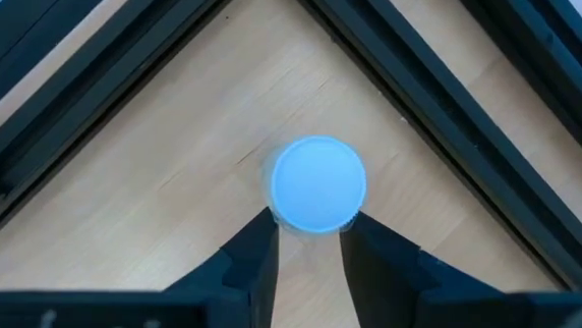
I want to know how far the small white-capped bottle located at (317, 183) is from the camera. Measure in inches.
Around 3.3 in.
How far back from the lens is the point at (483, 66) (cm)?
The point at (483, 66) sits about 15.0 cm away.
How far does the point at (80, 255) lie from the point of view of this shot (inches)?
Somewhere near 5.6 in.
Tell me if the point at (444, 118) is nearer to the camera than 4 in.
No
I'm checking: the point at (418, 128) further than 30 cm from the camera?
No
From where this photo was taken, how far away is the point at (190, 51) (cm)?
That's 13.8 cm.
